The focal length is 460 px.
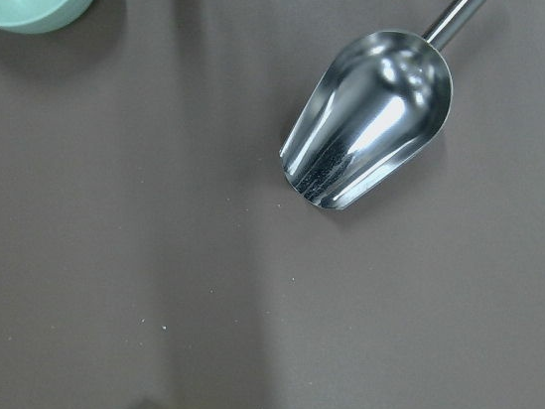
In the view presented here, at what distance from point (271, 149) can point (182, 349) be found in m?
0.186

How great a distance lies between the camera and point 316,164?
1.204 ft

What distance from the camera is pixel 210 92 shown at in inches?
15.66

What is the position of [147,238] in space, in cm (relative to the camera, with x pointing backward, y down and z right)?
(-39.6, 3.0, -10.7)

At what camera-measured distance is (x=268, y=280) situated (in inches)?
15.06

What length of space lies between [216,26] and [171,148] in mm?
113

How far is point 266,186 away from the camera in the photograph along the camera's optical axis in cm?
38.7

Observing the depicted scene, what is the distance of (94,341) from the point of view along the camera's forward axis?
39.6cm

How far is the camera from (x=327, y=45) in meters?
0.389

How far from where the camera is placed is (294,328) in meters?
0.378

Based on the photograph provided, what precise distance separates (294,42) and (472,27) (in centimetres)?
14.6

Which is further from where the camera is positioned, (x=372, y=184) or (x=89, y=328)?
(x=89, y=328)

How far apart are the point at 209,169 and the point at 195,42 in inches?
4.41

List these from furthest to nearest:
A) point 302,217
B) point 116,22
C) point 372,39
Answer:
point 116,22 > point 302,217 > point 372,39

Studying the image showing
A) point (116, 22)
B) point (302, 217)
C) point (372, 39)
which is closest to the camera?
point (372, 39)

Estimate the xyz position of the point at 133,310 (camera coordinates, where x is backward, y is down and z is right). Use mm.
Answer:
(-394, 91, -119)

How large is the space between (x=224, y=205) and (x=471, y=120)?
0.703 feet

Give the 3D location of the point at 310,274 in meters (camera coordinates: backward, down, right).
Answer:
(-0.379, 0.058, 0.031)

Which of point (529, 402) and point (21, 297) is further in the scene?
point (21, 297)

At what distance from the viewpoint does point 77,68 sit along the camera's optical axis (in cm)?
41.3

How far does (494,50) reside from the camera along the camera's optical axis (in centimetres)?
37.2

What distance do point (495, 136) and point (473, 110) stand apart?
2.8cm

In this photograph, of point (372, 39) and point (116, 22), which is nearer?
point (372, 39)
